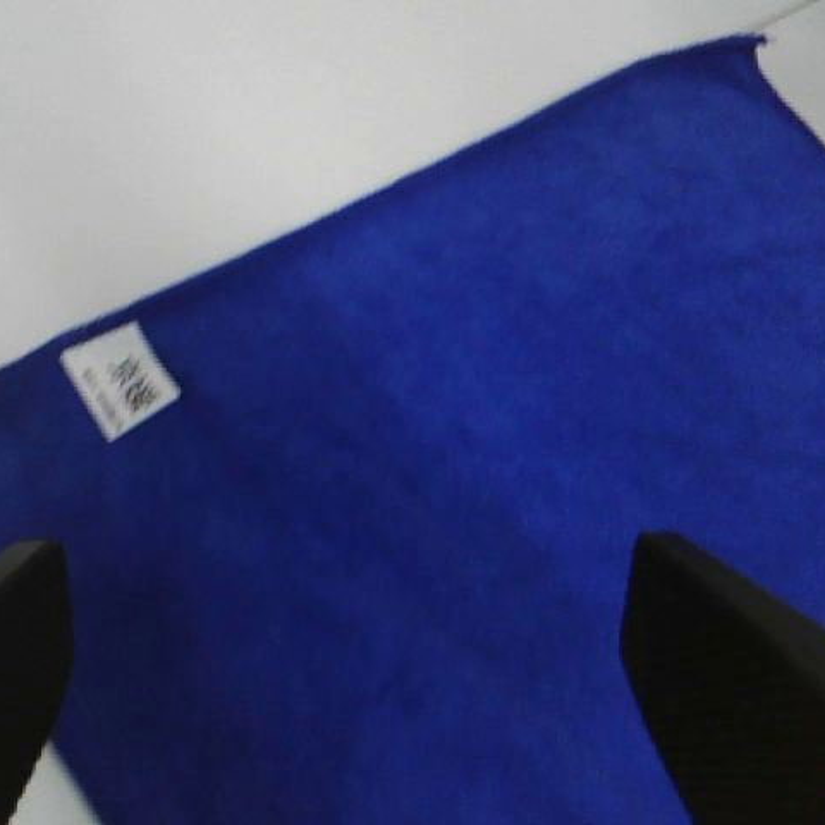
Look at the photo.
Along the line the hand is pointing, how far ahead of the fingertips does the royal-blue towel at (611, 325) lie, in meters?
The royal-blue towel at (611, 325): 0.174 meters.
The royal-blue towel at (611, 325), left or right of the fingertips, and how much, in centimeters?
Close to 9.3 centimeters to the right.
